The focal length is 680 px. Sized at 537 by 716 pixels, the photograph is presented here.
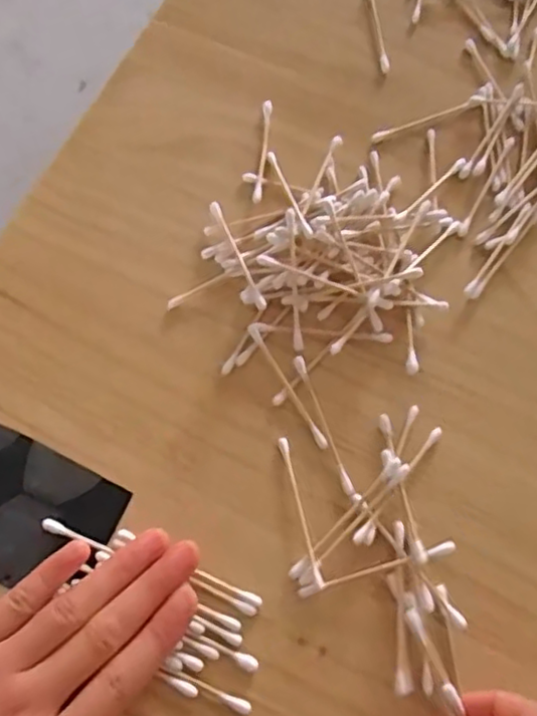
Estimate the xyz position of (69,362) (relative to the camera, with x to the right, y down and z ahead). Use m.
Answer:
(-0.097, 0.002, 0.329)

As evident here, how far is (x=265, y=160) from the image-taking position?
0.36 metres

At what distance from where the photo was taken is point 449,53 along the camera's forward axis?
40.2 cm

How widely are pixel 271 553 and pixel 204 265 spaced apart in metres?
0.14

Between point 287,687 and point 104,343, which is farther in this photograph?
point 104,343

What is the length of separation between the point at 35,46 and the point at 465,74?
0.82 meters

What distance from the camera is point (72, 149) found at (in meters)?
0.37

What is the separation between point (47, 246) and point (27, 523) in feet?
0.45

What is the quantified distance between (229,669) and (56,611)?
7.5 cm

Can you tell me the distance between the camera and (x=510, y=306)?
1.135 feet

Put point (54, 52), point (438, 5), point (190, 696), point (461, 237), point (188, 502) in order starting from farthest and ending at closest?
point (54, 52) → point (438, 5) → point (461, 237) → point (188, 502) → point (190, 696)

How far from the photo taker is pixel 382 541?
0.30 m

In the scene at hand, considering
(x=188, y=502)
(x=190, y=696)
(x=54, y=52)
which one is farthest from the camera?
(x=54, y=52)

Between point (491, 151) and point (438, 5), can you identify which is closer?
point (491, 151)

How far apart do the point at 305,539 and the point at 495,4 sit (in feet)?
1.11

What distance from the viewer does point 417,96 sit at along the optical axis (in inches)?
15.24

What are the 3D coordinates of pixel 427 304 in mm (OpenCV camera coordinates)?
(78, -26, 335)

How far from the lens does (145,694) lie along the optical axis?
27.9 cm

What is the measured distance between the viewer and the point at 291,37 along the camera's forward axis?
394mm

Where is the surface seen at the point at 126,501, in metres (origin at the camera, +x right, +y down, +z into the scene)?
(-0.064, 0.065, 0.306)

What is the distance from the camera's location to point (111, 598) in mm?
280

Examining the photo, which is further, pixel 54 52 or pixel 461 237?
pixel 54 52

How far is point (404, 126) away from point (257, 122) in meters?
0.08
